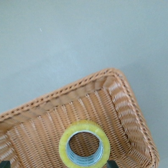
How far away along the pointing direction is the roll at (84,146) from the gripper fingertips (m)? Looks like 0.236 m.
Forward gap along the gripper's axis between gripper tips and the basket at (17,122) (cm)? 22.9 cm forward.
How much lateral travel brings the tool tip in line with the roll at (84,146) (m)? Something like 0.048 m to the right.
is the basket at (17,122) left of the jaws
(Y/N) Y
